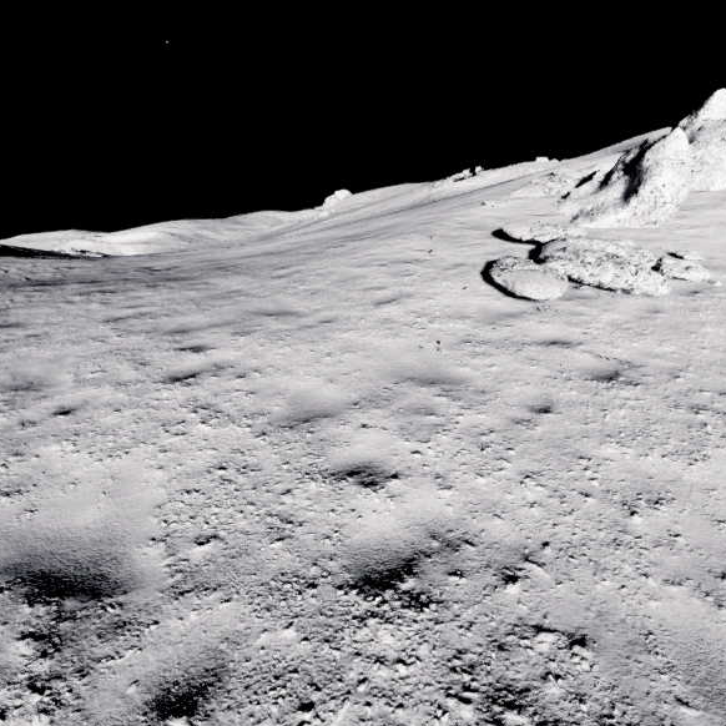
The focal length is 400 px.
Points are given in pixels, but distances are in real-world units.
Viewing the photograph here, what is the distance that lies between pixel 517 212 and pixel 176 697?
49.9 feet

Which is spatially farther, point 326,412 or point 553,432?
point 326,412

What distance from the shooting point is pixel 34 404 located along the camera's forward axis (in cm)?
533

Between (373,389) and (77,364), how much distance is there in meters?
4.82

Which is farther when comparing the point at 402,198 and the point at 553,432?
the point at 402,198

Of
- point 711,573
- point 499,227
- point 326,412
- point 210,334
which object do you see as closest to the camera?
point 711,573

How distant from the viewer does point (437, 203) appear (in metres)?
19.9

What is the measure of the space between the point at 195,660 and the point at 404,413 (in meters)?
2.96

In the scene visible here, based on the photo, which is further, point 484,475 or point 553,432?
point 553,432

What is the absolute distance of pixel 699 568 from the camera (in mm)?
2828

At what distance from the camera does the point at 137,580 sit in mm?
2961

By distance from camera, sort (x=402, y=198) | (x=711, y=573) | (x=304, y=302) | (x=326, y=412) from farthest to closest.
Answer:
(x=402, y=198), (x=304, y=302), (x=326, y=412), (x=711, y=573)

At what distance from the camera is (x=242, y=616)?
2.67 m

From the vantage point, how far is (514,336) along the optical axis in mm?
6484

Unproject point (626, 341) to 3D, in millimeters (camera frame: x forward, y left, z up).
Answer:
(6146, -4117, 349)

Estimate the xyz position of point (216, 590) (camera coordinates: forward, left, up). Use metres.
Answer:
(2.86, 1.03, -1.60)

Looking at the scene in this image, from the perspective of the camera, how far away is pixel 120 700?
227cm

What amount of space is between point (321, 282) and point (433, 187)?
152 feet

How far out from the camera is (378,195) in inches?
2534

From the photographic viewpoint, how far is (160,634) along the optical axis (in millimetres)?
2593

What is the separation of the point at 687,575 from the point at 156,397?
5.67m

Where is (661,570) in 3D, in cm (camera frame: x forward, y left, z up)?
(282, -213, -148)

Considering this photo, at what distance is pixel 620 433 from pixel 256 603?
3844 mm
